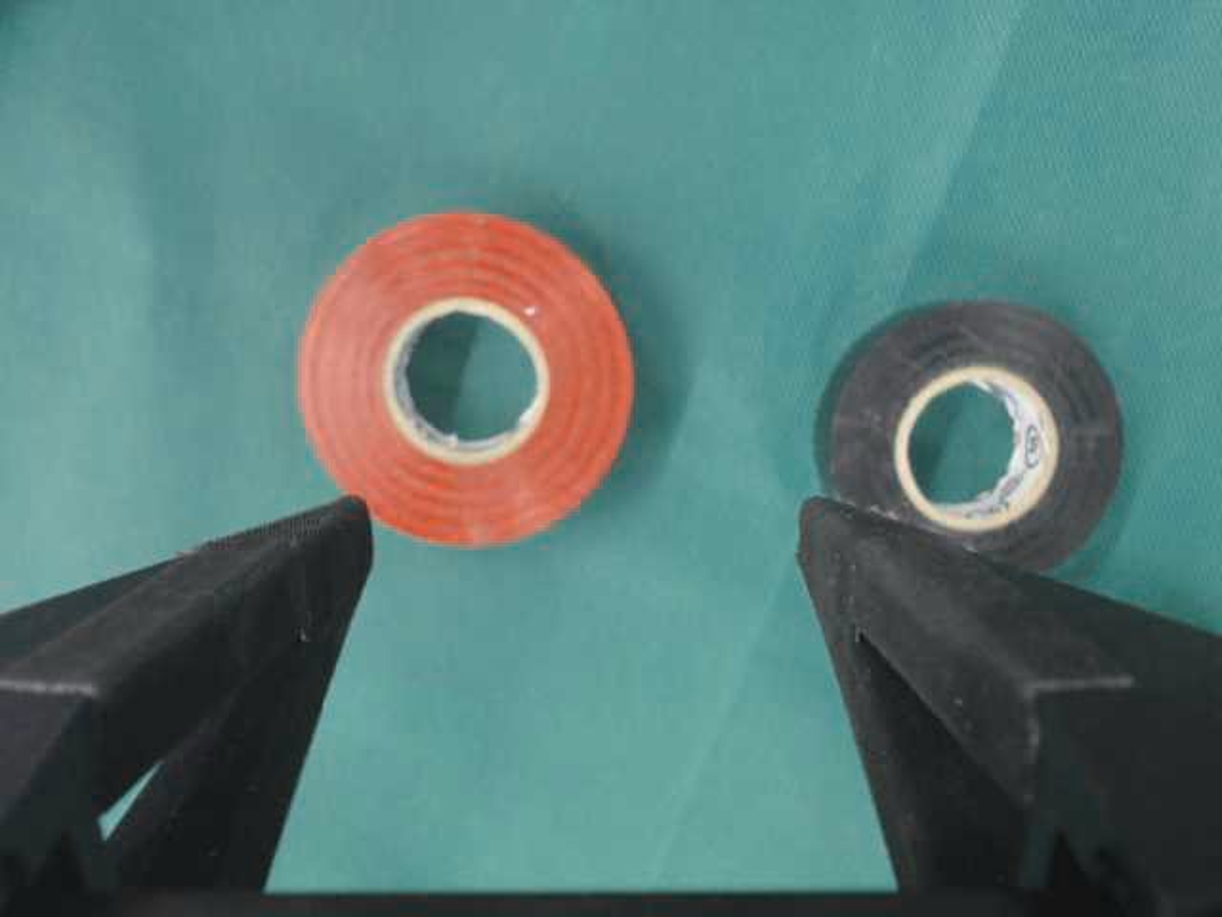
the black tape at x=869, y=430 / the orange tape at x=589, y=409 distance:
0.06 m.
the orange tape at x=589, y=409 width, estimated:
0.07 m.
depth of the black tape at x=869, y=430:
0.27 m.
